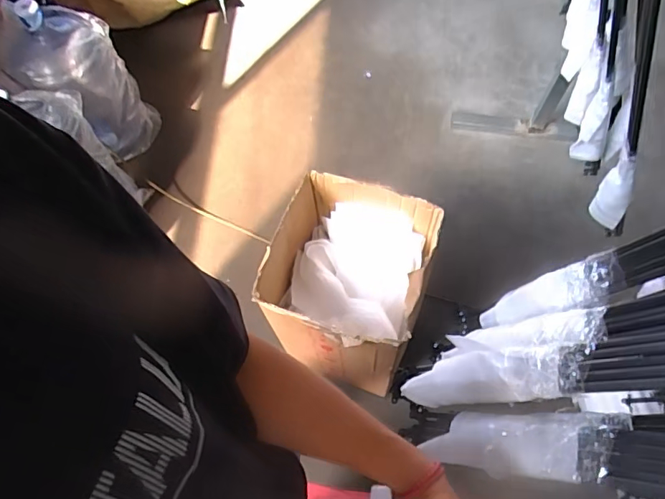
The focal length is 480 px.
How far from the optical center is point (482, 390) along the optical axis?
20.93 inches

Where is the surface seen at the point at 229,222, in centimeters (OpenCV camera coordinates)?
(-32.3, -8.4, 152.2)

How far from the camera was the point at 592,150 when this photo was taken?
99.6 cm

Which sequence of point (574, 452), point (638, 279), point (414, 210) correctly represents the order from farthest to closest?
point (414, 210) > point (638, 279) > point (574, 452)

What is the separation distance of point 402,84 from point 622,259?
4.113ft

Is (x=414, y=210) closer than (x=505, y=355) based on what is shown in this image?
No

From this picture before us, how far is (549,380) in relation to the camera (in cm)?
46.0

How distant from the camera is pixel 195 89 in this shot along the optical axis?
1688 mm

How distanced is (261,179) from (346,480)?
1027 millimetres

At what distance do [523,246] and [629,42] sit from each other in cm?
81.4

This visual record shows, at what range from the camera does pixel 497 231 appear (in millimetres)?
1633

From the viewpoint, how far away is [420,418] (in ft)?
2.17

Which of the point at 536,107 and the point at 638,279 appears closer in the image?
the point at 638,279

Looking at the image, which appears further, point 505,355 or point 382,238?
point 382,238

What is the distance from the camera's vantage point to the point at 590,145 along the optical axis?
98.6 centimetres

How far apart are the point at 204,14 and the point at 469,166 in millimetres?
1088

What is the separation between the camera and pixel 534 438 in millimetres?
469

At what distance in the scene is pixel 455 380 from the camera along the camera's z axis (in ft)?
1.83

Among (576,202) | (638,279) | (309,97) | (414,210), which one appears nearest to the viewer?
(638,279)

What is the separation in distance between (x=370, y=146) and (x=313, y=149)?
19.8cm

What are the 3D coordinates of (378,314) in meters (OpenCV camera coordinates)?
(0.098, 0.139, 1.001)

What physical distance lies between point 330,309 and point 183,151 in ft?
3.04

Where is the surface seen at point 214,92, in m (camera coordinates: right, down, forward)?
(-0.405, -0.538, 1.694)
